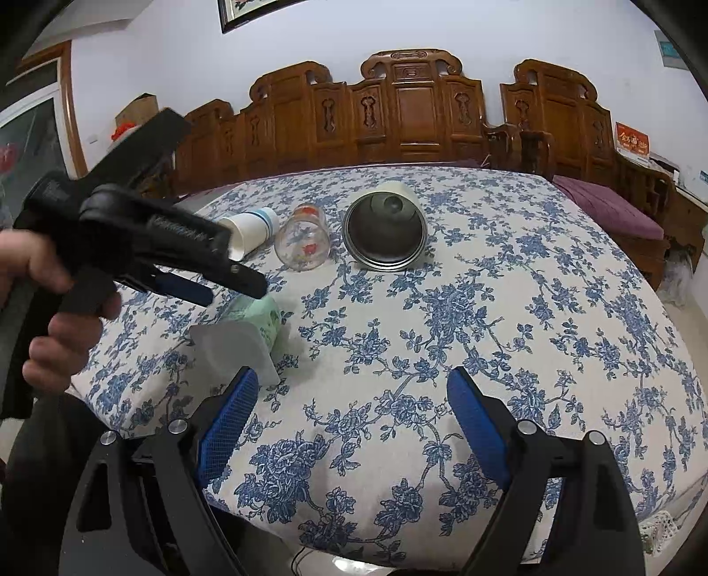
[request] Is the point at <184, 358> more than 40 cm from where the picture was taken? (Y/N)
[reply] N.
[request] Camera-to-point at <391, 143> range? Round it.
[reply] 122 cm.
[request] What's the depth to the point at <417, 107>? Round it.
[reply] 109 cm.
[request] Tell me the distance between the point at <184, 358> and the point at <417, 107>. Round it.
[reply] 142 cm.
[request] So how far away from us is the point at <441, 134> in this picture? Round it.
[reply] 112 cm.
